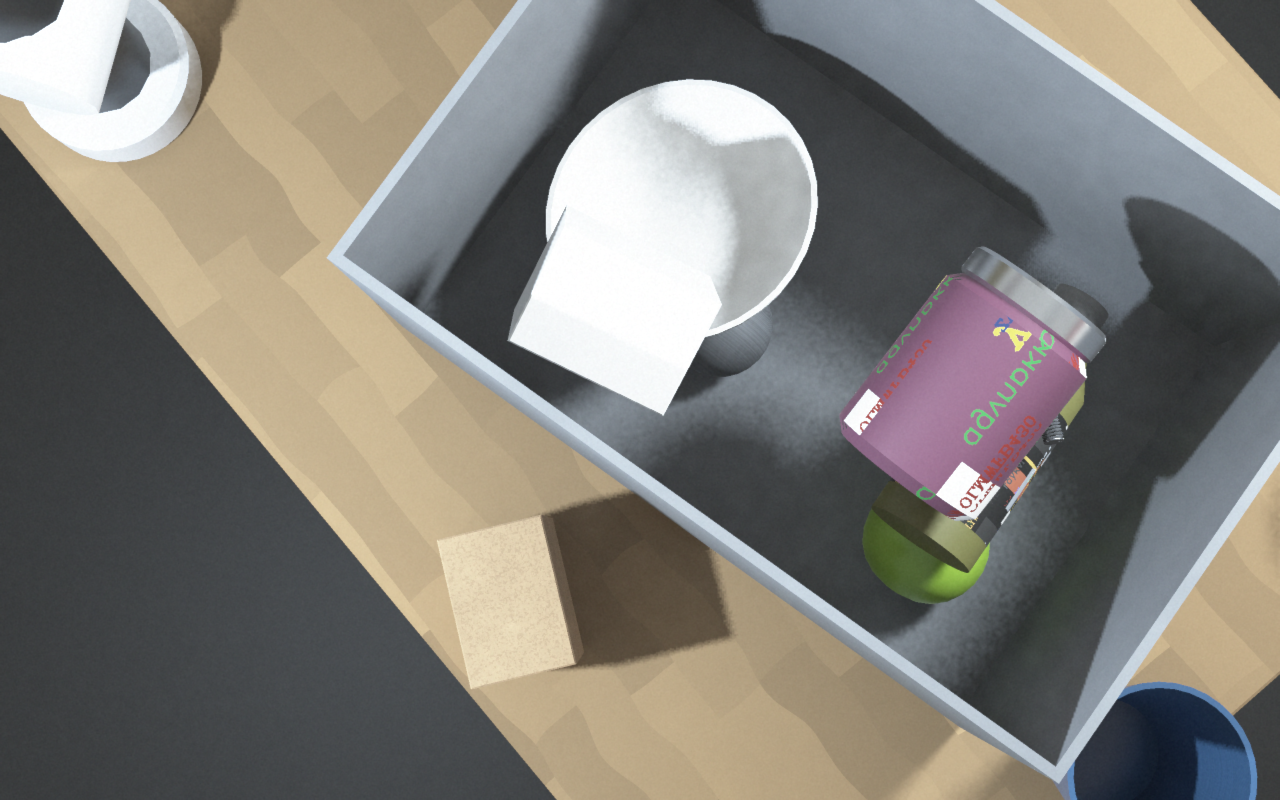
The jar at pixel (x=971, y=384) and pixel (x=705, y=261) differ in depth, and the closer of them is the jar at pixel (x=971, y=384).
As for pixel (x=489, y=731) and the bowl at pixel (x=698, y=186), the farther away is pixel (x=489, y=731).
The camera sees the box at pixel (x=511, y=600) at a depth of 817mm.
